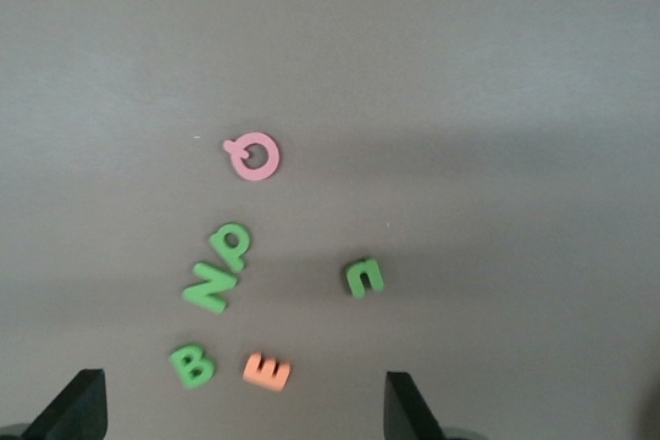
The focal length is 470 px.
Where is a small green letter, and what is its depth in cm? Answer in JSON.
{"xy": [193, 367], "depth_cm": 35.4}
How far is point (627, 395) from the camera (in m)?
0.365
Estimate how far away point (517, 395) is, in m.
0.365
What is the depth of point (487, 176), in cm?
33.2
